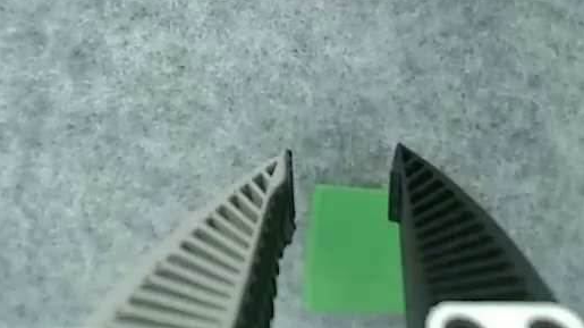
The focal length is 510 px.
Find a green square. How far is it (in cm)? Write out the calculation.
Pixel: (354, 249)
Opposite edges: (352, 312), (358, 186)
Apparent size = √((358 - 352)² + (312 - 186)²) = 126 px
Actual size ≈ 3.6 cm
Distance = focal length × actual size / apparent size = 510 × 3.6 / 126 = 14.6 cm
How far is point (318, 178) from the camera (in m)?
0.16
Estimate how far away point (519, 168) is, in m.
0.17
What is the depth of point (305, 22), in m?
0.16
